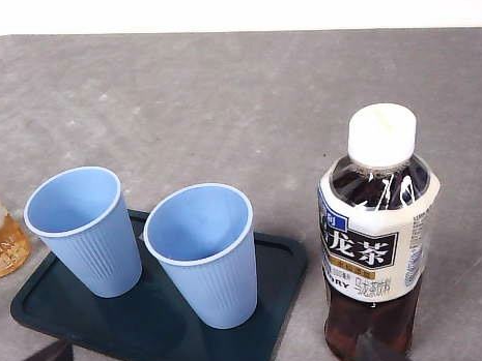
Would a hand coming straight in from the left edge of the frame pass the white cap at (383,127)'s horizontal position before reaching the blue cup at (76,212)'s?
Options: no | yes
no
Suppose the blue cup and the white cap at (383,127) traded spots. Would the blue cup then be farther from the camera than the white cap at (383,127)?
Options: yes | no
no
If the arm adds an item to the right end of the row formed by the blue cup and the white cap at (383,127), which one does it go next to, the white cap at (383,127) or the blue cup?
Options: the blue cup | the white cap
the white cap
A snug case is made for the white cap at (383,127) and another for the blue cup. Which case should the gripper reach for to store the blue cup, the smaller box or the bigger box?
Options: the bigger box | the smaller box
the bigger box
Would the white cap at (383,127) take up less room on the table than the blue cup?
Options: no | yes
yes
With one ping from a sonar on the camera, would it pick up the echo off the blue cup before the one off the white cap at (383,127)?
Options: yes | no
no
